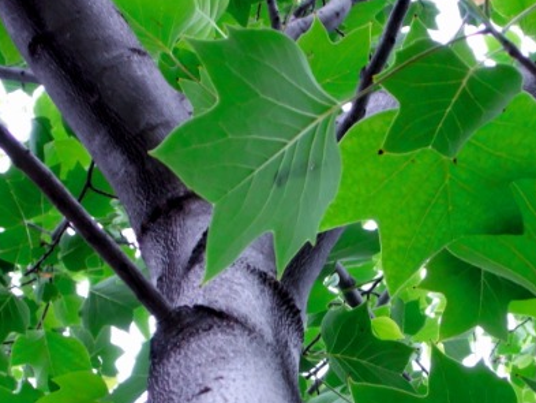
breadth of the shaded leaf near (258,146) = 13 cm
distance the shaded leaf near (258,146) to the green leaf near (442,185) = 12 cm
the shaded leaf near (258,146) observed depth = 66 cm
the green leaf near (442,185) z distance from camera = 71 cm
